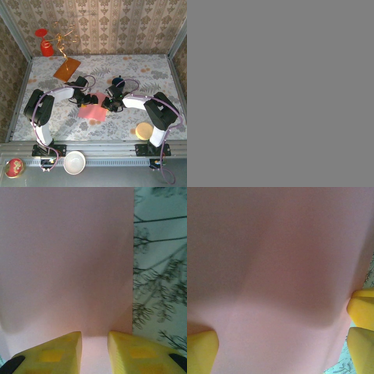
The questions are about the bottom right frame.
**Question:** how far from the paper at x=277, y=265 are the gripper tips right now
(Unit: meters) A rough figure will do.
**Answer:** 0.04 m.

